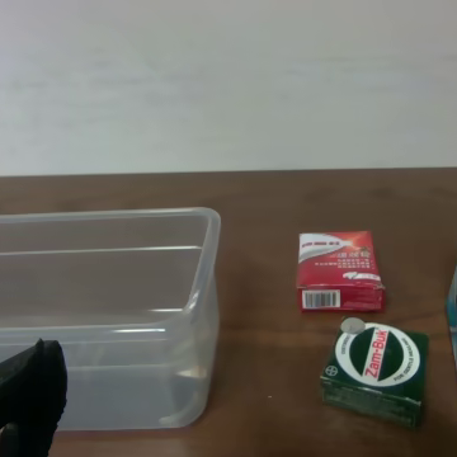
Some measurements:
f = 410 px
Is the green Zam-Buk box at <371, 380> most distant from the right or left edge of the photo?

Left.

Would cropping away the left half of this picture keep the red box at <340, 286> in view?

Yes.

